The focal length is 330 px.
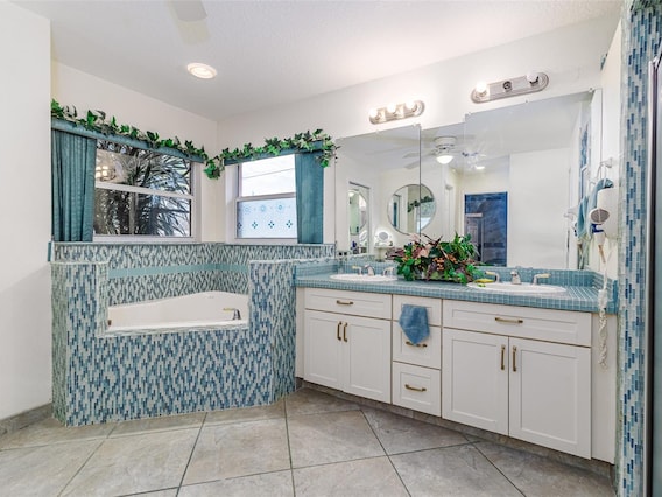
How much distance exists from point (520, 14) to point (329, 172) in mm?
1799

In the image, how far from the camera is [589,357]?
1.56 metres

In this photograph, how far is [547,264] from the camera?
2.14 m

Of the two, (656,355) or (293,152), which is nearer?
(656,355)

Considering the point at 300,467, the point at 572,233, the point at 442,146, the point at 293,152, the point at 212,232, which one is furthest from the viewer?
the point at 212,232

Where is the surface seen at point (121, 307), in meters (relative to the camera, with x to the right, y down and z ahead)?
(-1.78, 0.50, 2.94)

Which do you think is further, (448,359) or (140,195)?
(140,195)

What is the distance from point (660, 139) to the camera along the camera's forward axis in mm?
1205

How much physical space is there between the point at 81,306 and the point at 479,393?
247 cm

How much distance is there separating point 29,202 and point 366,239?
2390 millimetres

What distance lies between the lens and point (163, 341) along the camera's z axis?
2280 mm

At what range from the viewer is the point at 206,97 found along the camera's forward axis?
10.7 ft

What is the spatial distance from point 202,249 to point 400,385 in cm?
267

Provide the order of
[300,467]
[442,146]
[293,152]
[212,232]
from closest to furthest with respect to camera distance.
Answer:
1. [300,467]
2. [442,146]
3. [293,152]
4. [212,232]

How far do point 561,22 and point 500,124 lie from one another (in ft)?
2.17

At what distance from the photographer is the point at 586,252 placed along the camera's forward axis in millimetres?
1995

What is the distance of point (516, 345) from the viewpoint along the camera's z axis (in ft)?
5.69

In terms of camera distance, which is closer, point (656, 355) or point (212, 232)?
point (656, 355)

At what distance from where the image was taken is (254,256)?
3619 millimetres

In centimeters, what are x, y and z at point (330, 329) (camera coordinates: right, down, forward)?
(0, 60, 247)

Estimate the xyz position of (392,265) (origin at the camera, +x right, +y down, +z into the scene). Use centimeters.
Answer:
(53, 14, 284)

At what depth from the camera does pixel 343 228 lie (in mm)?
3158

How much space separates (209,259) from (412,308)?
2618 mm
